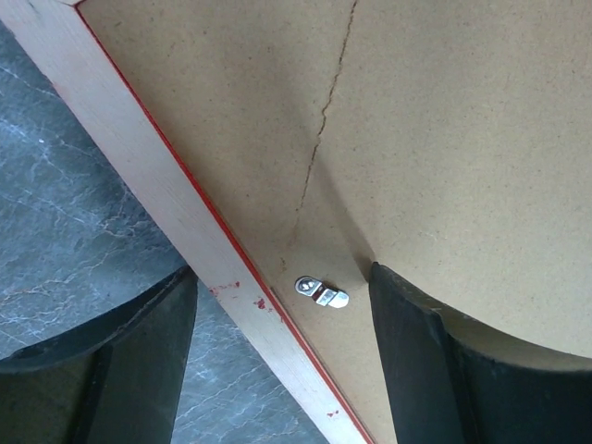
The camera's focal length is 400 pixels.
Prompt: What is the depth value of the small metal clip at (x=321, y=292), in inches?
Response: Approx. 6.0 in.

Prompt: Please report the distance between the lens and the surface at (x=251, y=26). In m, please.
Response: Approx. 0.103 m.

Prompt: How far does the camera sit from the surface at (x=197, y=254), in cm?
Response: Approx. 12.2 cm.

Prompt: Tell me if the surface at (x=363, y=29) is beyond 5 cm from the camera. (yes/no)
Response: Yes.

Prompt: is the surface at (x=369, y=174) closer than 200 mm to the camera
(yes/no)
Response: Yes.

